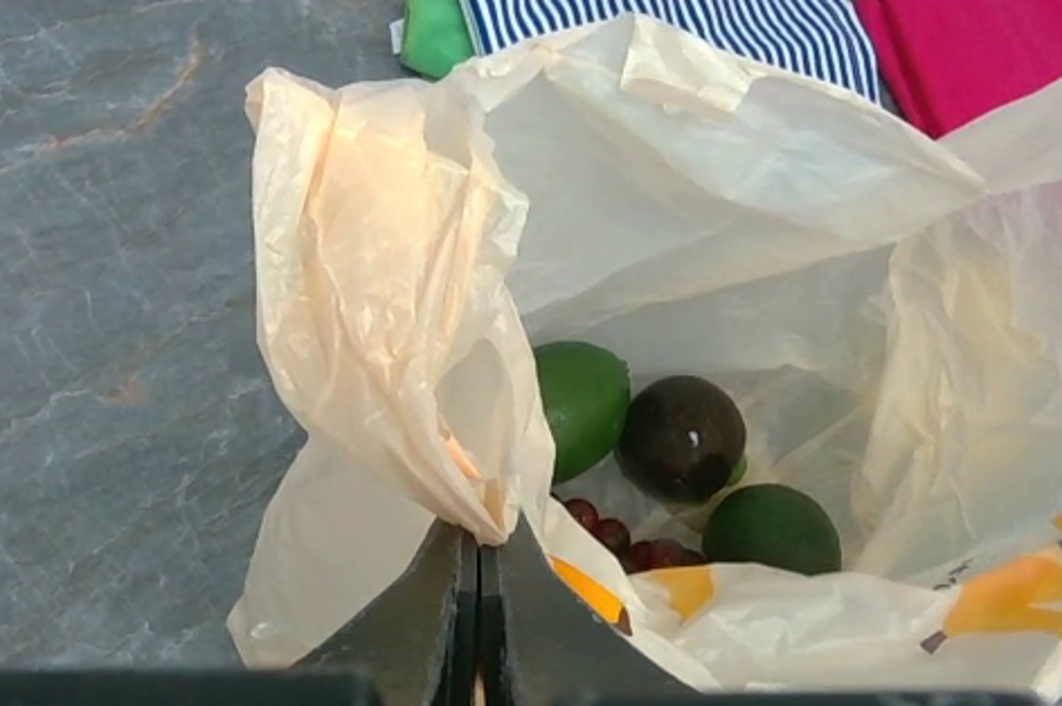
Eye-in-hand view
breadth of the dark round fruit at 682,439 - 2.3 inches
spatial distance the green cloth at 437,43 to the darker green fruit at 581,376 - 9.5 inches
